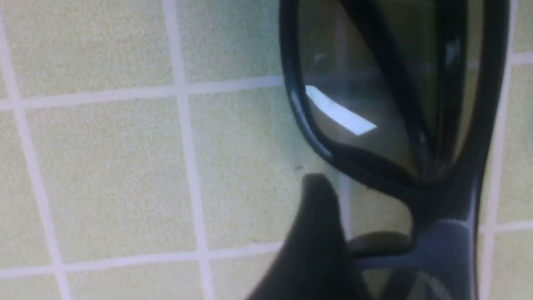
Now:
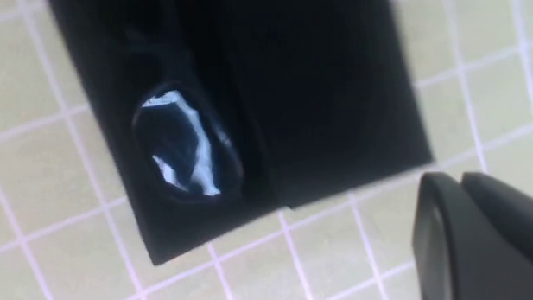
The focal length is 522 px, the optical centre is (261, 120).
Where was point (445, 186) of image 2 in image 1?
on the gripper
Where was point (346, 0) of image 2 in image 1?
out of view
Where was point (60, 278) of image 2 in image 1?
out of view
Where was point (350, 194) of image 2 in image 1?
out of view
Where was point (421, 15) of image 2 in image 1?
out of view
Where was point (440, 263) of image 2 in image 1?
on the gripper
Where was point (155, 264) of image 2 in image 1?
out of view
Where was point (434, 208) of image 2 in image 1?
on the gripper
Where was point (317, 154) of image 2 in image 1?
out of view
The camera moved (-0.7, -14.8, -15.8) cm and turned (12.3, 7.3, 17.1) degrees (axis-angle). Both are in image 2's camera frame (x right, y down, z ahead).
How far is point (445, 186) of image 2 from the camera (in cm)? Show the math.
In image 1: it moves with the camera, so can't triangulate
Depth ≈ 10.9 cm
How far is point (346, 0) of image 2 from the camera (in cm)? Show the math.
In image 1: out of view, so can't triangulate
Depth ≈ 21.5 cm
